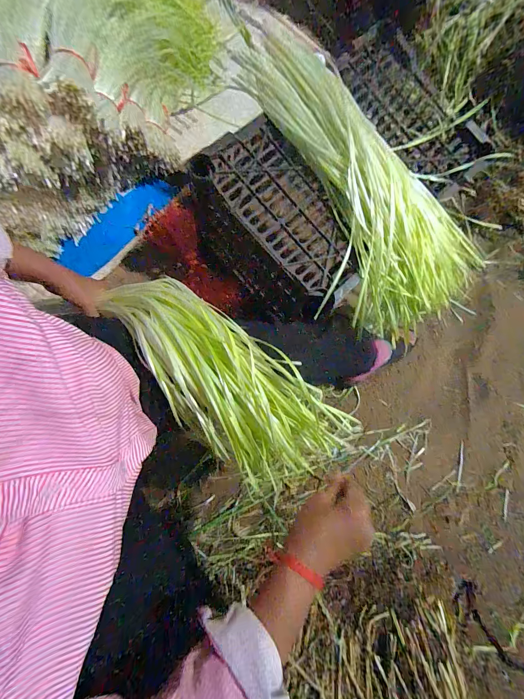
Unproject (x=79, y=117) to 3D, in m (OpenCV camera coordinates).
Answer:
(-0.320, -0.405, 0.556)

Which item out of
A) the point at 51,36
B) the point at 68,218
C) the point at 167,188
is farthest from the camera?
the point at 167,188

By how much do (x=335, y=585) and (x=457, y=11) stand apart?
1363mm

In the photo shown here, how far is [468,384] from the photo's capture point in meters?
0.815

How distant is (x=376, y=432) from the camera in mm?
768

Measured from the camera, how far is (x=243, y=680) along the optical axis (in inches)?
10.15

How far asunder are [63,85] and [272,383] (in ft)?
1.926

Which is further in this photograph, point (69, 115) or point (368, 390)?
point (368, 390)

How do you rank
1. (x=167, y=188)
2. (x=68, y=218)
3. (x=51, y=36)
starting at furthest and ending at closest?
(x=167, y=188) → (x=68, y=218) → (x=51, y=36)

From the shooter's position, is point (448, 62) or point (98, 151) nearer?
point (98, 151)

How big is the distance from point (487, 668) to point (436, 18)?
1.574 meters

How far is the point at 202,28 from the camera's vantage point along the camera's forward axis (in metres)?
0.802

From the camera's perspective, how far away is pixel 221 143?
0.527 meters

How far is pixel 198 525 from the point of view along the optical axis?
68.9cm

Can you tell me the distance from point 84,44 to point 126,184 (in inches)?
9.67

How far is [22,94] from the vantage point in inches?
20.01

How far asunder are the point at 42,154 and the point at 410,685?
1.075 metres

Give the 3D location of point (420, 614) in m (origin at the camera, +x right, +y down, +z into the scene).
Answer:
(0.278, 0.464, 0.557)

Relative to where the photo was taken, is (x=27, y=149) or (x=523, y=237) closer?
(x=27, y=149)

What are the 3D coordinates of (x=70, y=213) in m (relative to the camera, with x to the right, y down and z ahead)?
(-0.420, -0.297, 0.696)

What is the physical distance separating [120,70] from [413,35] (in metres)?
0.781

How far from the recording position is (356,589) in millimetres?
596

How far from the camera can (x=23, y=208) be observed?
24.65 inches
